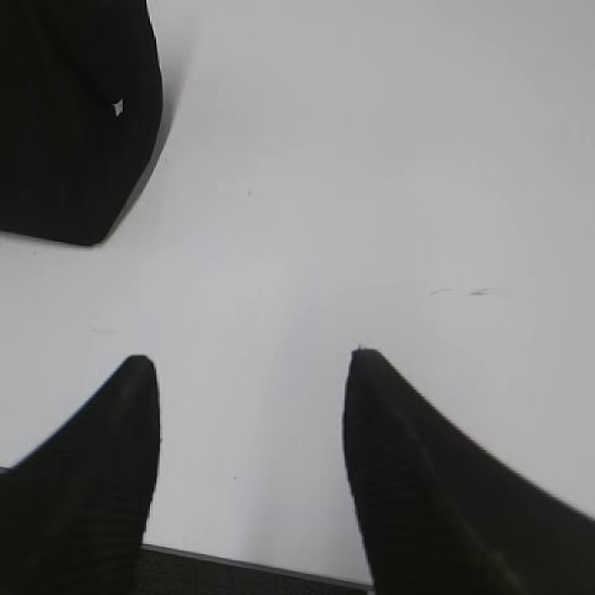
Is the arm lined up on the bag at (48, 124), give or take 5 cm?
No

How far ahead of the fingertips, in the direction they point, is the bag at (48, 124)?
263 mm more.

